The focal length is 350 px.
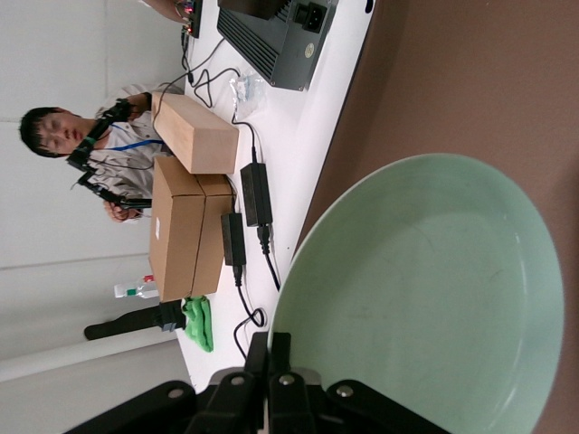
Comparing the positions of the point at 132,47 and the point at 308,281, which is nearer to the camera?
the point at 308,281

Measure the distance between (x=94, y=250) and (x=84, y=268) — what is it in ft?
0.483

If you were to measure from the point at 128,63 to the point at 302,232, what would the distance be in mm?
1555

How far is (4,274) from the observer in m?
1.858

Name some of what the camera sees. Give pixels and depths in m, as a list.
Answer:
- seated person (59,133): 1.396 m
- green plate (425,289): 0.179 m

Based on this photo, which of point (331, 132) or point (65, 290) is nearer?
point (331, 132)

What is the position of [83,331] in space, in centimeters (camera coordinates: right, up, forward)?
(-139.5, -73.9, 232.4)

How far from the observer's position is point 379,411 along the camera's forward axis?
98 millimetres

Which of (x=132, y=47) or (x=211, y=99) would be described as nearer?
(x=211, y=99)

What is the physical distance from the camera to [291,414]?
3.63 inches

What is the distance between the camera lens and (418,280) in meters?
0.178

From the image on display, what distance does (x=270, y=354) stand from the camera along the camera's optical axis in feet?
0.458

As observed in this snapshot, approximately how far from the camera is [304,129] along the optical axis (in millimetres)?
497

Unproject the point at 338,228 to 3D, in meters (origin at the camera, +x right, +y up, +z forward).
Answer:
(0.021, -0.003, 0.156)

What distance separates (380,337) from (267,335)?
0.059m

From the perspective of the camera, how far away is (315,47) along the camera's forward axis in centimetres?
44.9

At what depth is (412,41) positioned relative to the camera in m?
0.330

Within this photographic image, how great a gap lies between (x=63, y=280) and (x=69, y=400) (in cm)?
68.4
